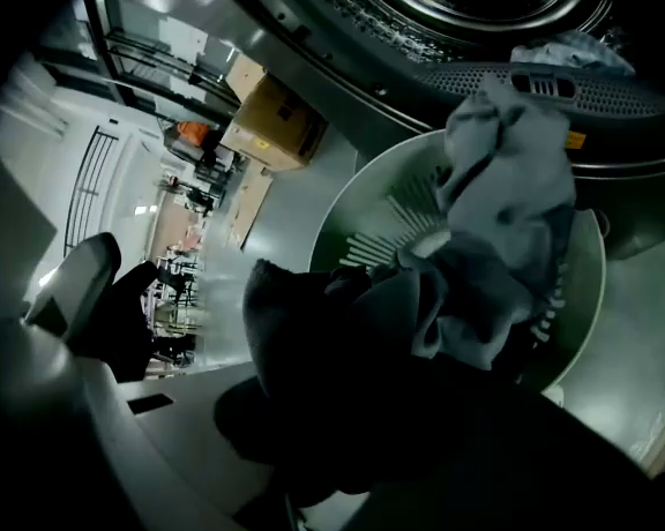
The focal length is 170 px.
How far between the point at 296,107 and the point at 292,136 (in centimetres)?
17.2

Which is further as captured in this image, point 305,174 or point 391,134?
point 305,174

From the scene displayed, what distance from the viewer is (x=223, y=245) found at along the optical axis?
1.950 metres

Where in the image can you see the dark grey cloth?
[322,342]

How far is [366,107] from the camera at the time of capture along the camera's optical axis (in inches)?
7.12

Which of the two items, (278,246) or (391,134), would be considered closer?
(391,134)

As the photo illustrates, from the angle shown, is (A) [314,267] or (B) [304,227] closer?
(A) [314,267]

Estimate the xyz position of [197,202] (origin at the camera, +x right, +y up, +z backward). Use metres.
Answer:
(-3.449, 1.589, -3.734)

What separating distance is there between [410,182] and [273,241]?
911mm

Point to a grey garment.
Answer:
[461,284]

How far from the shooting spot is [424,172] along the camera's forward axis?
0.752 ft

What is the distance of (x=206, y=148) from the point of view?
1939 mm

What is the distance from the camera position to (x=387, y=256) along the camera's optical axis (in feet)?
1.293

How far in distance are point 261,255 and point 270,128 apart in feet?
2.449

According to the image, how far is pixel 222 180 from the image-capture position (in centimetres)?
307.1

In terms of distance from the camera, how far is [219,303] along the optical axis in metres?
1.621

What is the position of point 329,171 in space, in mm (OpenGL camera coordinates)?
(-19, 460, -790)

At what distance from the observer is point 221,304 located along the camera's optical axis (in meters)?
1.586

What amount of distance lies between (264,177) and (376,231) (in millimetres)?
1455
